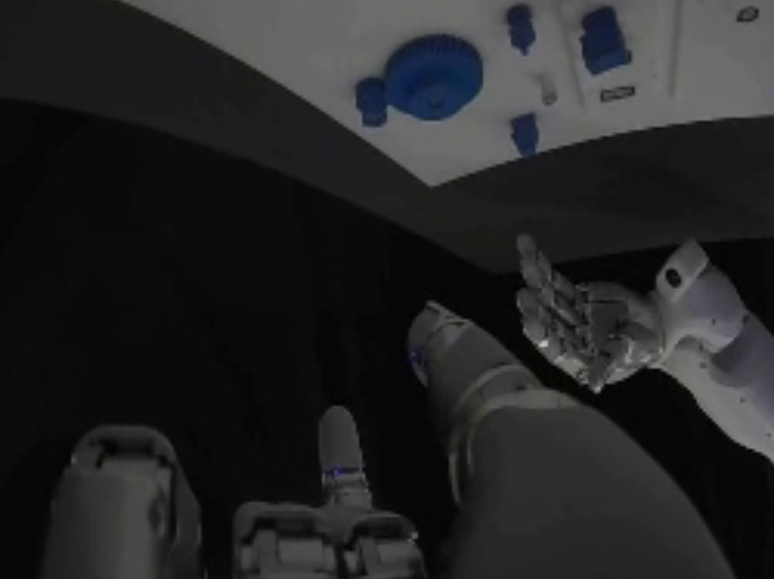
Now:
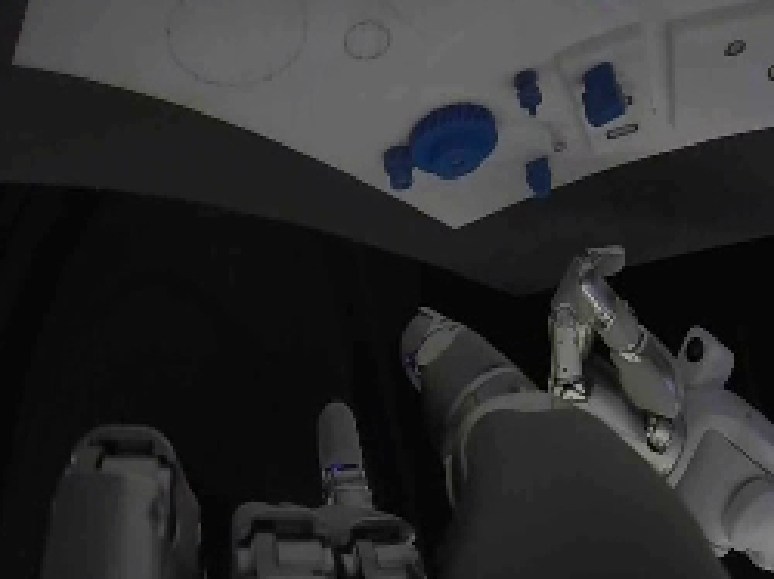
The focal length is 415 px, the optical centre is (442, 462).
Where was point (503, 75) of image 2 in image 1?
[494, 6]
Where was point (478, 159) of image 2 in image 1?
[459, 103]
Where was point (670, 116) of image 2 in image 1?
[670, 84]
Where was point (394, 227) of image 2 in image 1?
[364, 178]
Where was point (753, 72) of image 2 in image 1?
[763, 47]
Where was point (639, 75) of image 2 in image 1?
[643, 30]
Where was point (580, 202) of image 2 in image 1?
[565, 175]
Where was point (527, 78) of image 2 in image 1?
[521, 14]
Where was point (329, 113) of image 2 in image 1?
[297, 28]
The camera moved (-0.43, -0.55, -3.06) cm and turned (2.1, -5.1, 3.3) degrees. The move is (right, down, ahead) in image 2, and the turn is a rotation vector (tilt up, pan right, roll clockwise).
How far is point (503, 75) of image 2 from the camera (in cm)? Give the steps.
In image 1: (494, 6)
Lens distortion: too large to triangulate
Estimated depth ≈ 20.6 cm
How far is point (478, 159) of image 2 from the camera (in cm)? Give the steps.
In image 1: (459, 103)
Lens distortion: too large to triangulate
Estimated depth ≈ 25.8 cm
